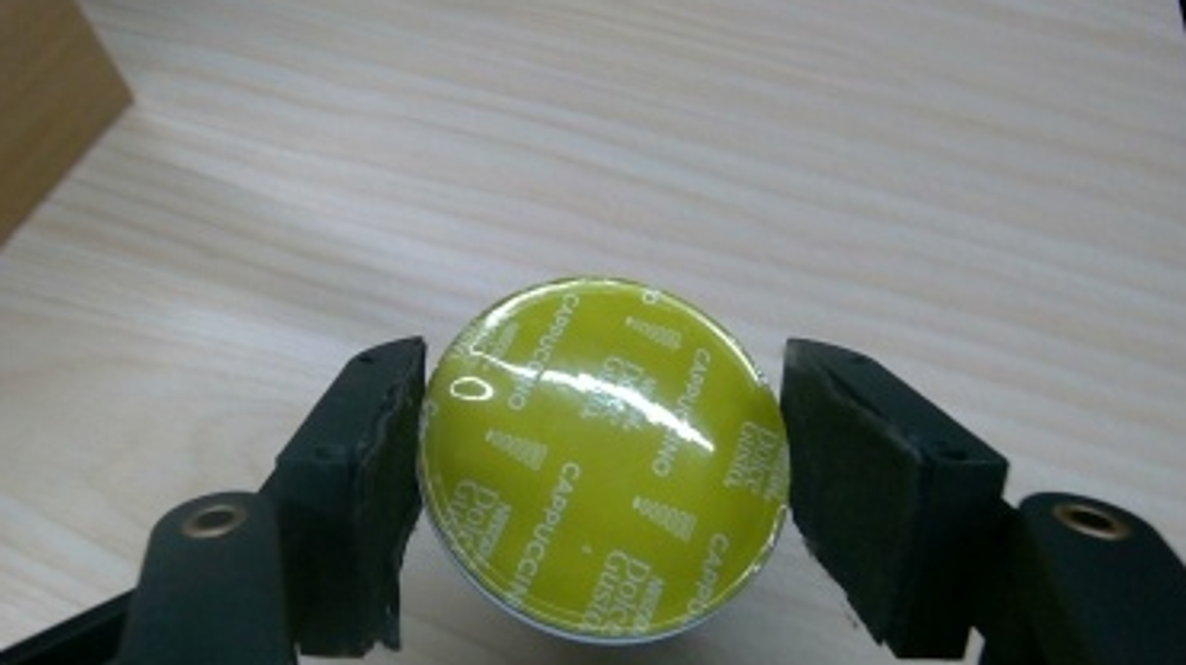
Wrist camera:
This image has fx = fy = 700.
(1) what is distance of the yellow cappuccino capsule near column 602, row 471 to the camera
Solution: Roughly 0.080 meters
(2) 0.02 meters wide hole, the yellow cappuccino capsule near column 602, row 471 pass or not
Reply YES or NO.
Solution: NO
